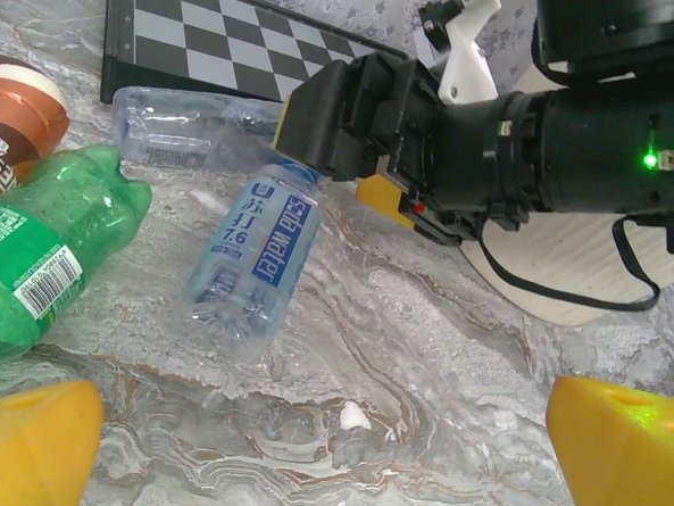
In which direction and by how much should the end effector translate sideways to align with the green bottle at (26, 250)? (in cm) 13 centimeters left
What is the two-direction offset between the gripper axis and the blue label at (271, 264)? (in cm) 3 centimeters left; 5 centimeters down
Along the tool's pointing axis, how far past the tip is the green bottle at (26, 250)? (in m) ~0.10 meters
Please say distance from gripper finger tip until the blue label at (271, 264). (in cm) ~16 centimeters
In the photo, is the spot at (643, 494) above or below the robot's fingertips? below
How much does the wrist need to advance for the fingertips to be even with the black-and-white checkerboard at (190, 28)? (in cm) ~36 centimeters
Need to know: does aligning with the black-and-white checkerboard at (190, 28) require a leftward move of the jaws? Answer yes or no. yes
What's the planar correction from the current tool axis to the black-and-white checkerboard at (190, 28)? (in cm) 12 centimeters left; 7 centimeters up
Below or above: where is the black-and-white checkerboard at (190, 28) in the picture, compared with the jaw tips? above
